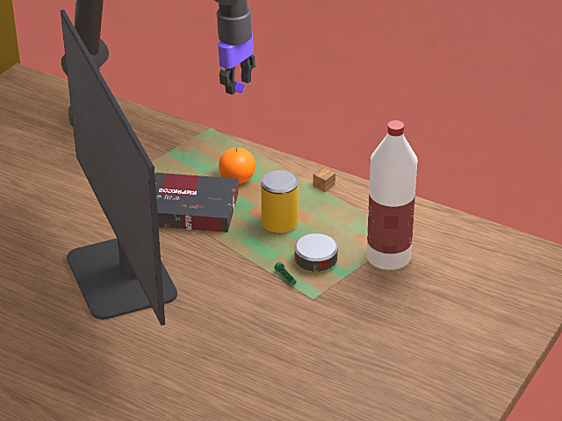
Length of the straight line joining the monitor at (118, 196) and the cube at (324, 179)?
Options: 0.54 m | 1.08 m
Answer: 0.54 m
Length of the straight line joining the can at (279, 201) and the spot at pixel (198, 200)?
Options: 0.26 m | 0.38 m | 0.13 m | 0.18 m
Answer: 0.18 m
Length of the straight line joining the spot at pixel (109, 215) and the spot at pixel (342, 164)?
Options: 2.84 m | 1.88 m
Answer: 1.88 m
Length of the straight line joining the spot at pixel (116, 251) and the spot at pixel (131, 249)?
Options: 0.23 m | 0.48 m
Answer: 0.23 m
